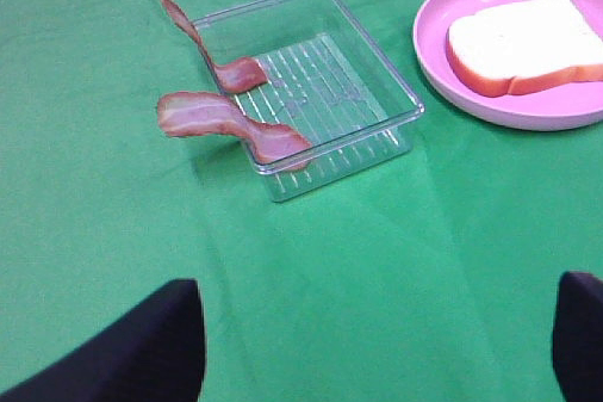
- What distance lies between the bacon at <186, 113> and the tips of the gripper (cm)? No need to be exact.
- roughly 32 cm
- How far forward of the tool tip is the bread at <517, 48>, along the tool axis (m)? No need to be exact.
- Approximately 0.41 m.
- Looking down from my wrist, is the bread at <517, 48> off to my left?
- No
